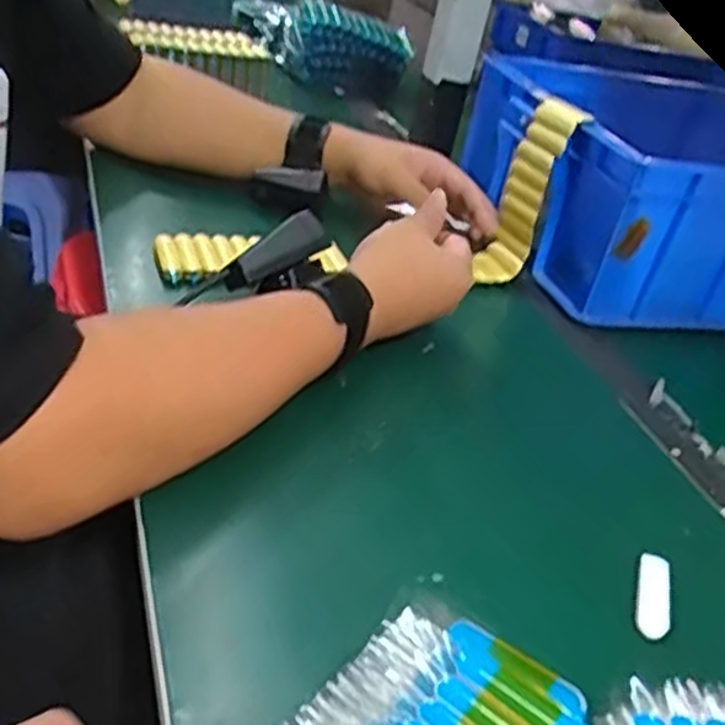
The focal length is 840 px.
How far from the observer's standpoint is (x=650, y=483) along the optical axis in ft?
1.728

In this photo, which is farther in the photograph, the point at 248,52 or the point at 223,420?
the point at 248,52

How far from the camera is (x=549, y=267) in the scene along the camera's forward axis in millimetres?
740

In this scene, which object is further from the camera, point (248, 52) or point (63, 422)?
point (248, 52)

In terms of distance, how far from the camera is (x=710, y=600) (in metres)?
0.452

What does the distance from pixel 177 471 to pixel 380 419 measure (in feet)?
0.473

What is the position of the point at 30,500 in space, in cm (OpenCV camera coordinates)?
(-15.9, 6.6, 39.7)

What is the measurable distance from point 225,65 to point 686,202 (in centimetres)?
55.4

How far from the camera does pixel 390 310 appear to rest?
0.557 metres

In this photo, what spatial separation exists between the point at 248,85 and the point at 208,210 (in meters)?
0.283

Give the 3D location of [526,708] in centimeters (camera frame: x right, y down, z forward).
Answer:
(6.6, 14.0, 33.6)

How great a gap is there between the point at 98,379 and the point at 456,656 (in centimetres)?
20.6

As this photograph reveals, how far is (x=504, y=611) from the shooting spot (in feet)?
1.409

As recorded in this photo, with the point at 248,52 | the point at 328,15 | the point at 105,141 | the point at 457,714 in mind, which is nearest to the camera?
the point at 457,714

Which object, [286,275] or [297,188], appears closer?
[286,275]

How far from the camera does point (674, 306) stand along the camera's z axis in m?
0.729

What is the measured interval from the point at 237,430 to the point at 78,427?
109 millimetres

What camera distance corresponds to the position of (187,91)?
866 millimetres

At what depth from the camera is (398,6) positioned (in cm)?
261.7

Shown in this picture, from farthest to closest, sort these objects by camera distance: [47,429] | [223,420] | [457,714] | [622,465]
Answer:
[622,465]
[223,420]
[47,429]
[457,714]

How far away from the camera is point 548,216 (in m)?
0.727

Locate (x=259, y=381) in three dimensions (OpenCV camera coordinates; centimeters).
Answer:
(-5.9, 1.1, 47.9)

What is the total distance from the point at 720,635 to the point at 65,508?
339 mm
